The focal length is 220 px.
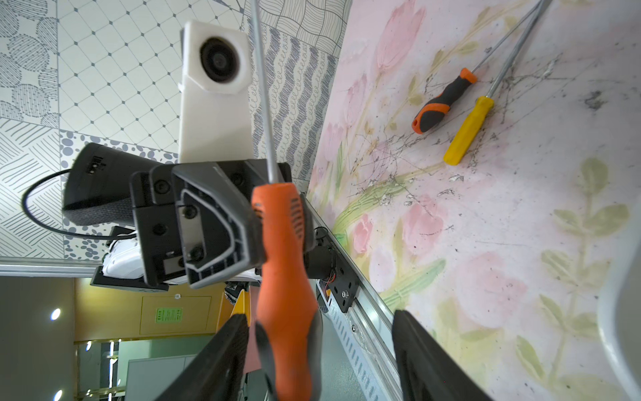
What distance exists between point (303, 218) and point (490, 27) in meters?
0.30

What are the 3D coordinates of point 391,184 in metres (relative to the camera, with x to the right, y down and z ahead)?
(0.116, -0.016, 0.352)

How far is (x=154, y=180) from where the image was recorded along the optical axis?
0.13 metres

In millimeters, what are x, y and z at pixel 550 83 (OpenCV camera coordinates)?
(197, -89, 189)

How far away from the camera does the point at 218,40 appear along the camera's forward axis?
0.435 ft

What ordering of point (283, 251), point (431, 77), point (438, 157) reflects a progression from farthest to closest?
point (431, 77) > point (438, 157) > point (283, 251)

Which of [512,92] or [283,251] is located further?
[512,92]

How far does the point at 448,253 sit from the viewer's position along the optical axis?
0.825ft

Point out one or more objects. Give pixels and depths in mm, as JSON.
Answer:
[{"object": "orange-black driver", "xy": [440, 104], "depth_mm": 265}]

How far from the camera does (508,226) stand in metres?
0.20

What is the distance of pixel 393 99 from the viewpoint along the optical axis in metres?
0.37

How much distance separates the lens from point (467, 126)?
0.767 ft

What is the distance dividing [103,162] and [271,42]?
21.27 inches

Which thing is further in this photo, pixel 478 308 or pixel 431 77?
pixel 431 77

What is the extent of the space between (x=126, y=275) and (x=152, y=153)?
12.96 inches

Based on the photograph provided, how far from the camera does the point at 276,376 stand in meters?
0.08

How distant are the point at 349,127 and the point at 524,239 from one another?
0.37 metres

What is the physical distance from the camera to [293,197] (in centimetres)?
8.5
